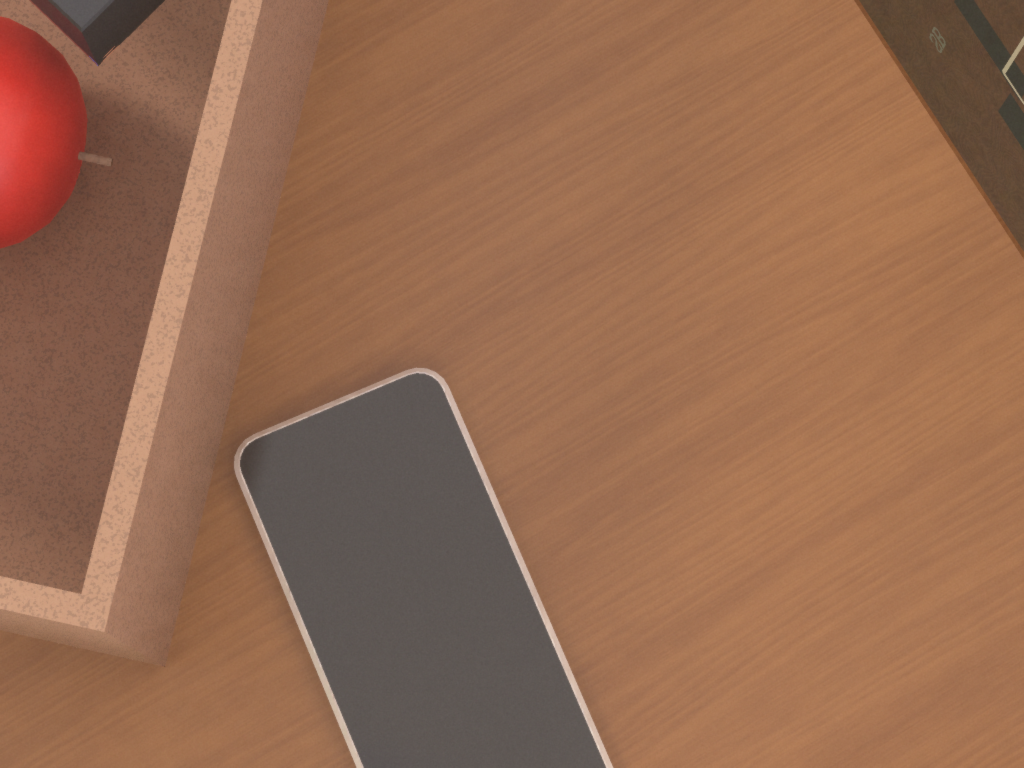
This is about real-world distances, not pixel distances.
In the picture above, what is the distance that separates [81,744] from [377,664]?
0.306 ft

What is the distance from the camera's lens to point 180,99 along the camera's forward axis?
80.2cm

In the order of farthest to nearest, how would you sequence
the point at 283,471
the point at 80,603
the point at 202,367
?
1. the point at 283,471
2. the point at 202,367
3. the point at 80,603

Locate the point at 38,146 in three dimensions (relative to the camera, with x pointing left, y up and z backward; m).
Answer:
(0.138, 0.069, -0.738)

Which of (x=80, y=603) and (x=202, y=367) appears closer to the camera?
(x=80, y=603)

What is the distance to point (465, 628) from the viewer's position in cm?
76.6

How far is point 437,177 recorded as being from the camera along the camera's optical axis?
31.51 inches

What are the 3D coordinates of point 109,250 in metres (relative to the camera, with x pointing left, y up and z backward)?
(0.126, 0.042, -0.792)

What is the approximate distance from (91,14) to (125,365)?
13.1 centimetres

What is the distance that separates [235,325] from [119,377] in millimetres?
47

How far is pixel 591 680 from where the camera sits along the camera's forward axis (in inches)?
30.36

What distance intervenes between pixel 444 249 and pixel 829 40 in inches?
5.54

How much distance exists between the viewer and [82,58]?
0.804m

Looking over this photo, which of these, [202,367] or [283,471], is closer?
[202,367]

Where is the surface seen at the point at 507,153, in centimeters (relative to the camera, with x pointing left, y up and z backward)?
(0.1, 7.3, -80.2)

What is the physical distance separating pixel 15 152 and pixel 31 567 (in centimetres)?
13.0

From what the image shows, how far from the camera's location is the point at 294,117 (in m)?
0.792

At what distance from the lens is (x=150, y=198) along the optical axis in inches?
31.32

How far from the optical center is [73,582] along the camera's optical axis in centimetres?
77.3

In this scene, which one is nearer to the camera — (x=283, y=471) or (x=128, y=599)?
(x=128, y=599)

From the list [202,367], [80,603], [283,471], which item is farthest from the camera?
[283,471]

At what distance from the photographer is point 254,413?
78.6 cm

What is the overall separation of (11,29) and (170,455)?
0.145 meters
